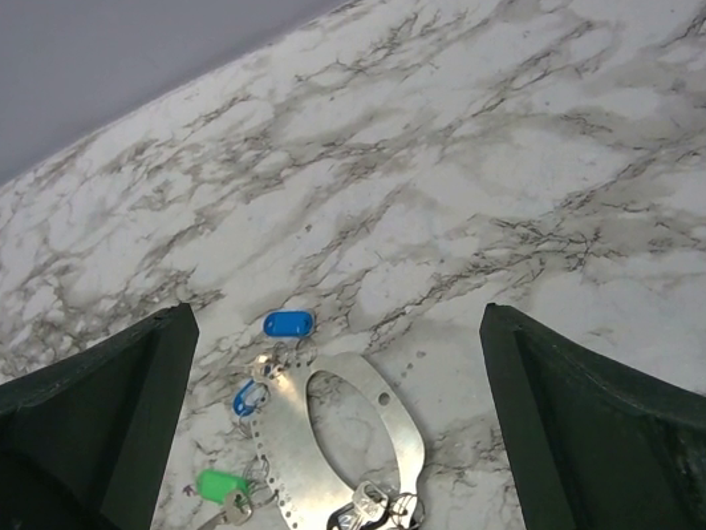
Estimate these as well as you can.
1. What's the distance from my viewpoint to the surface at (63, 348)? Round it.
Close to 0.57 meters.
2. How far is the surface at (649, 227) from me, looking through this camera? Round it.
The camera is 0.35 meters from the surface at (649, 227).
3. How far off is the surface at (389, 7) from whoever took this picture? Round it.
0.56 meters, roughly.
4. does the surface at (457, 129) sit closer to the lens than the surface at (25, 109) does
Yes.
